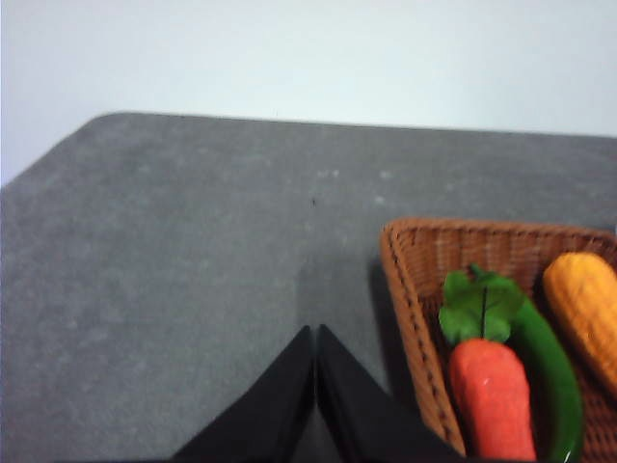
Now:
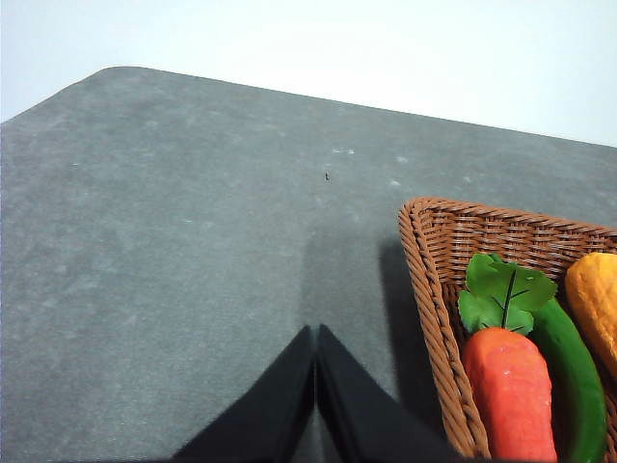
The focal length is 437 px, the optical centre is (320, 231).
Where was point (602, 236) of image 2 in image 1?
[574, 237]
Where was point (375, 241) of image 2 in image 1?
[364, 261]
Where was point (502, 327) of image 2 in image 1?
[481, 337]
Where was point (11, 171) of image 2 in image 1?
[16, 233]
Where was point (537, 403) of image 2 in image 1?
[515, 408]
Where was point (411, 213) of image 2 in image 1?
[390, 236]
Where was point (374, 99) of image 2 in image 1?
[355, 117]
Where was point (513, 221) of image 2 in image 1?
[488, 232]
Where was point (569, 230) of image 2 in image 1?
[542, 234]
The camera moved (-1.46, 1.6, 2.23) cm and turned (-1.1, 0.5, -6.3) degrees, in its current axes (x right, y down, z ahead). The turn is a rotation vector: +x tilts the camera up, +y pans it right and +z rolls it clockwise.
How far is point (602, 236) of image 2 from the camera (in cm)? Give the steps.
Same point in image 1: (574, 237)
Lens distortion: small
Without the rotation = (574, 237) rotated by (1.1, -0.5, 6.3) degrees = (567, 256)
Disparity in x = 567 − 602 = -35 px
Pixels from centre = 567 − 320 = 247 px
Depth = (focal length × move right − pixels from centre × move ahead) / disparity = (437 × (-1.46) − 247 × 2.23) / (-35) = (-638.02 − 550.81) / (-35) = -1188.83 / (-35) = 34.0 cm
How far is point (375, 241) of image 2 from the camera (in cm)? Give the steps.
Same point in image 1: (364, 261)
Lens distortion: small
Without the rotation = (364, 261) rotated by (1.1, -0.5, 6.3) degrees = (357, 257)
Disparity in x = 357 − 375 = -18 px
Pixels from centre = 357 − 320 = 37 px
Depth = (focal length × move right − pixels from centre × move ahead) / disparity = (437 × (-1.46) − 37 × 2.23) / (-18) = (-638.02 − 82.51) / (-18) = -720.53 / (-18) = 40.0 cm
